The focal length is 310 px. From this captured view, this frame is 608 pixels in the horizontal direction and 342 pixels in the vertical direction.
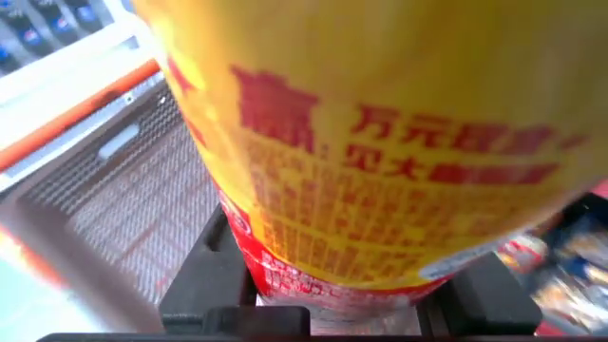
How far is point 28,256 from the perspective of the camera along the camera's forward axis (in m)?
0.341

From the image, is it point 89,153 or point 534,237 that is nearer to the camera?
point 89,153

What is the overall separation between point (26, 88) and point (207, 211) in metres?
0.964

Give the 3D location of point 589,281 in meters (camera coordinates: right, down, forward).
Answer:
(0.481, 0.181, 0.523)

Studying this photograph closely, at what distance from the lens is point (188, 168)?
19.62 inches

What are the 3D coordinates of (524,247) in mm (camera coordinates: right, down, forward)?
(441, 146, 616)

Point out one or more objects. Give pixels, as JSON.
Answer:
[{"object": "can", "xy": [381, 162]}]

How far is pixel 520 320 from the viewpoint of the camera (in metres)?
0.070

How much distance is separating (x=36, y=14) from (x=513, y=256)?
148.6 cm

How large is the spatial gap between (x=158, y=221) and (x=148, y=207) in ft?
0.097

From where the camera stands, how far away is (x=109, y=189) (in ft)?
1.563

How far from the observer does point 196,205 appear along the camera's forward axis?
0.467m

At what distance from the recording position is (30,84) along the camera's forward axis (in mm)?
1003

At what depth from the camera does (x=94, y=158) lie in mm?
445

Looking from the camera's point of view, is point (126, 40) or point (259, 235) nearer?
point (259, 235)

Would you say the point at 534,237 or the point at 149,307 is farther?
the point at 534,237

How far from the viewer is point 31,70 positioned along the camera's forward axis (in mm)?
1034

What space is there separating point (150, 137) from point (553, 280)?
28.84 inches
